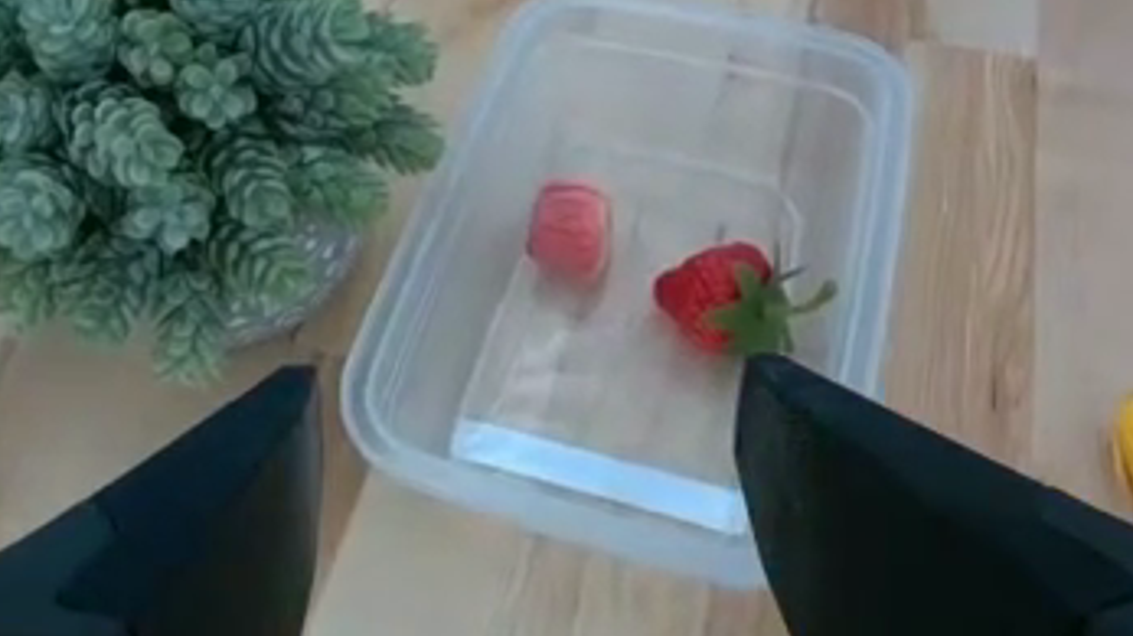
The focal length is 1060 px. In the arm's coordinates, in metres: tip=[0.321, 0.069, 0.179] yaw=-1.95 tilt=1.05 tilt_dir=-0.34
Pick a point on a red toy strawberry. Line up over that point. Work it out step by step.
Red toy strawberry: pixel (723, 298)
Where the gripper would land: below the image
Offset right in the image ≈ 0.062 m
Offset up in the image ≈ 0.120 m
Image right, in the arm's axes = (cos(yaw), sin(yaw)) = (cos(-1.95), sin(-1.95)) = (-0.370, -0.929)
Image up, in the arm's axes = (-sin(yaw), cos(yaw)) = (0.929, -0.370)
Move = offset right · image right + offset up · image up = 0.062 · (-0.370, -0.929) + 0.120 · (0.929, -0.370) = (0.089, -0.102) m
Target = tip + move = (0.321, 0.069) + (0.089, -0.102) = (0.410, -0.033) m
Length of the move = √(0.089² + (-0.102)²) = 0.135 m
Already lined up (within 0.02 m)? 0.135 ≥ 0.02, so no
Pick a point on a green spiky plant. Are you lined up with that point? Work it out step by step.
Green spiky plant: pixel (128, 70)
Where the gripper would land: below the image
Offset right in the image ≈ -0.082 m
Offset up in the image ≈ 0.127 m
Image right, in the arm's axes = (cos(yaw), sin(yaw)) = (cos(-1.95), sin(-1.95)) = (-0.370, -0.929)
Image up, in the arm's axes = (-sin(yaw), cos(yaw)) = (0.929, -0.370)
Move = offset right · image right + offset up · image up = -0.082 · (-0.370, -0.929) + 0.127 · (0.929, -0.370) = (0.148, 0.029) m
Target = tip + move = (0.321, 0.069) + (0.148, 0.029) = (0.469, 0.098) m
Length of the move = √(0.148² + 0.029²) = 0.151 m
Lined up (within 0.02 m)? 0.151 ≥ 0.02, so no
